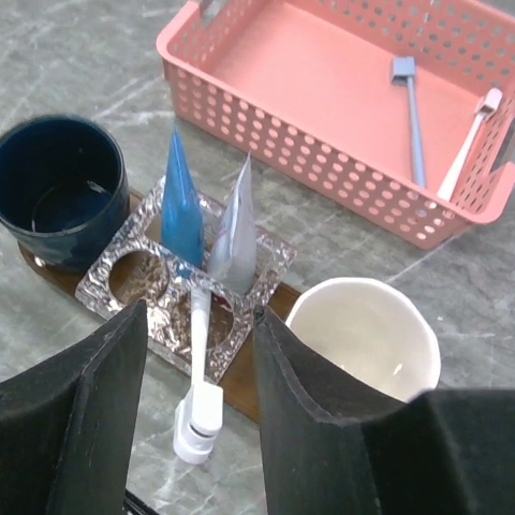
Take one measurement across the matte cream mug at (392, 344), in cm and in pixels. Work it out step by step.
True size ~ 7.8 cm
Opposite edges: (310, 290), (439, 375)
Size in pixels = sqrt((439 - 310)**2 + (375 - 290)**2) = 154 px
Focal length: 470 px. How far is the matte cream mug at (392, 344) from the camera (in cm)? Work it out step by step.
Depth = focal length * true size / size in pixels = 470 * 7.8 / 154 = 23.8 cm
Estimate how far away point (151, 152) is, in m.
0.43
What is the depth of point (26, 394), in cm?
7.7
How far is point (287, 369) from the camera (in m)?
0.09
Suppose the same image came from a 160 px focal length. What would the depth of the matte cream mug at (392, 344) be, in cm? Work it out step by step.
Depth = focal length * true size / size in pixels = 160 * 7.8 / 154 = 8.1 cm
